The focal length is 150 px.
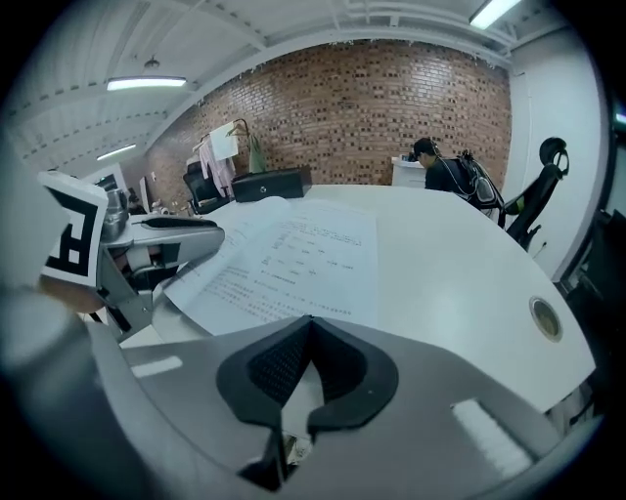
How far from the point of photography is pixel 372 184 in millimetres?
1825

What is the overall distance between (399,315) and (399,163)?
66.79 inches

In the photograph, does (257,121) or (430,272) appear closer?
(430,272)

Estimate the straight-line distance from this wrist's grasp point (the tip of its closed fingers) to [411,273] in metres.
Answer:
0.124

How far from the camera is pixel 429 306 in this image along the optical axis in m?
0.109

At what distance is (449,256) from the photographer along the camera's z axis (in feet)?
0.511

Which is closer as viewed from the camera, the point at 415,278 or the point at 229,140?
the point at 415,278

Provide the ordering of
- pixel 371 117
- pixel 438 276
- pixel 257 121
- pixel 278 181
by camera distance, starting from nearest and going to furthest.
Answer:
pixel 438 276
pixel 278 181
pixel 371 117
pixel 257 121

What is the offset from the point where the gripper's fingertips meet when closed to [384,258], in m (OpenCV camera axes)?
(0.096, -0.035, 0.066)

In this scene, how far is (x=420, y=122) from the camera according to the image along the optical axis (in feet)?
3.958

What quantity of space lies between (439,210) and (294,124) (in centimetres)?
213.0

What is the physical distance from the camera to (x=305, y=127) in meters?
1.653

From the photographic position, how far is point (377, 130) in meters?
1.437

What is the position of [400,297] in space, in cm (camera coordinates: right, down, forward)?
(8.3, 5.1, 12.5)

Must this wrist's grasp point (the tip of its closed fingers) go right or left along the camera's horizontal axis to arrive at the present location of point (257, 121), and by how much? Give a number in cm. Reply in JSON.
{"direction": "left", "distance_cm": 81.1}

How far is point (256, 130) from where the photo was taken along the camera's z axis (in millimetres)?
1818

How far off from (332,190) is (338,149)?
1667mm

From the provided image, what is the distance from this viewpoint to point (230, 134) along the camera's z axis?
1.443 meters

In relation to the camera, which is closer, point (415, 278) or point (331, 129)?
point (415, 278)

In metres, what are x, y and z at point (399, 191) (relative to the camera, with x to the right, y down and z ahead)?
(0.265, -0.159, 0.402)

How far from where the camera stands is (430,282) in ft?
0.425

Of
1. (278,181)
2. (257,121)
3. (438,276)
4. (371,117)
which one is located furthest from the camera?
(257,121)

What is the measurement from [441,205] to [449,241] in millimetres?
190

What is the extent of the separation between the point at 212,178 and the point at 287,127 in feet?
4.461

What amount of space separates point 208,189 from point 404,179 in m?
2.681

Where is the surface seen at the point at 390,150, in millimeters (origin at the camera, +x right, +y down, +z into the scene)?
(955, -1146, 1519)
